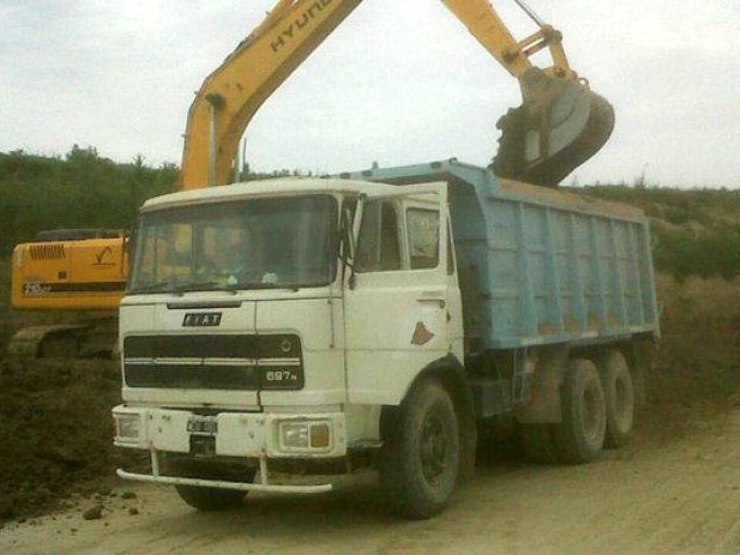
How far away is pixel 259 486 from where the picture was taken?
7.78m

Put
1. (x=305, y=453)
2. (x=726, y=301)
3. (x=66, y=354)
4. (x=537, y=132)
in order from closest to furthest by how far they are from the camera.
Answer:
1. (x=305, y=453)
2. (x=537, y=132)
3. (x=66, y=354)
4. (x=726, y=301)

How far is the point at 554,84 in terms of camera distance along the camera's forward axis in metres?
12.1

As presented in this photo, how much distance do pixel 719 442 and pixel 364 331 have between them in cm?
610

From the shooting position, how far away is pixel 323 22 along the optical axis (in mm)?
12513

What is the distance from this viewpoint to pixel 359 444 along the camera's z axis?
7949 mm

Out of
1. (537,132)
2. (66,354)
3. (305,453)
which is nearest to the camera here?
(305,453)

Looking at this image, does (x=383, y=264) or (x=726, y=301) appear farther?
(x=726, y=301)

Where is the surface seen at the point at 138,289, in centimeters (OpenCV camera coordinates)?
(-182, 9, 866)

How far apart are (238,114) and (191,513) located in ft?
16.5

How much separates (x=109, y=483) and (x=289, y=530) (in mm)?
2983

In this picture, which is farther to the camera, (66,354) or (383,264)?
(66,354)

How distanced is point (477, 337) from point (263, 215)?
240 centimetres

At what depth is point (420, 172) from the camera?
9431mm

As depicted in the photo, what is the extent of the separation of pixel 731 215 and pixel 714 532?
3984 centimetres

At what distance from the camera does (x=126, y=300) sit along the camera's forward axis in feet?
28.3

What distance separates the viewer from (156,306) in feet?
27.5

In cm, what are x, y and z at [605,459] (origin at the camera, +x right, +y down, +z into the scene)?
(255, 198, 1184)

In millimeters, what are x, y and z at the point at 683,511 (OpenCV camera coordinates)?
(2496, 1865, 8693)

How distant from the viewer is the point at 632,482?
10.1m

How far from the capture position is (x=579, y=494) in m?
9.66

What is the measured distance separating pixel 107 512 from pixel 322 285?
3175 mm

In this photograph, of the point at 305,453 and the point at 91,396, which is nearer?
the point at 305,453
